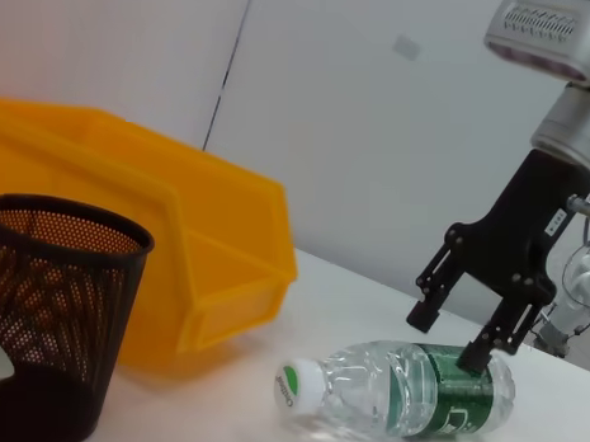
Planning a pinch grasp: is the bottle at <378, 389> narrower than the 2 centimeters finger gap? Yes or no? No
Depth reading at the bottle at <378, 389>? Approx. 48.0 centimeters
